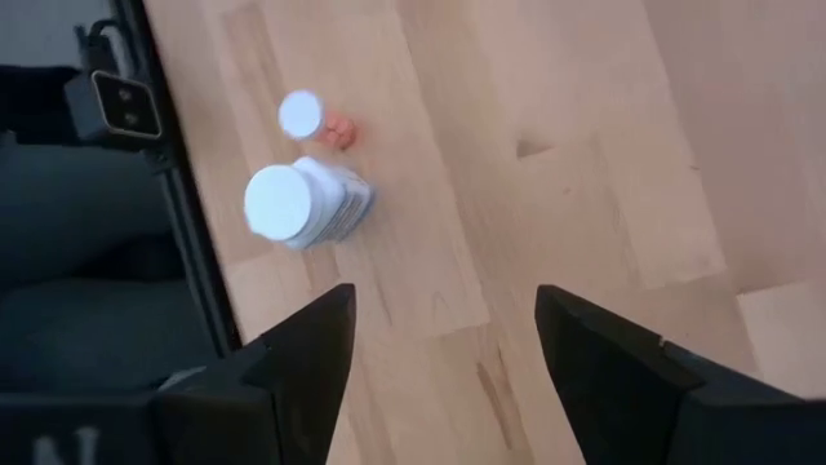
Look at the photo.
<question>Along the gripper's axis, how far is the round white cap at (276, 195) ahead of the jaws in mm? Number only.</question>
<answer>111</answer>
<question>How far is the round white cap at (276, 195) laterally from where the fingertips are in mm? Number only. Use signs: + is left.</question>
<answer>81</answer>
